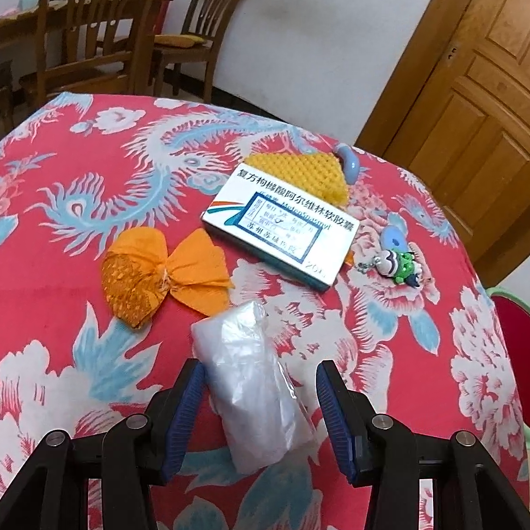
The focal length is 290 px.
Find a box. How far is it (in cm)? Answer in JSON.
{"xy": [296, 232], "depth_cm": 17.0}
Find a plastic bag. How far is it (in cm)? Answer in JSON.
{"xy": [258, 405], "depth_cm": 11.2}
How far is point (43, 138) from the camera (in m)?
0.200
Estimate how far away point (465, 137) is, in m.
1.006
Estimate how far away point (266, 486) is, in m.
0.111
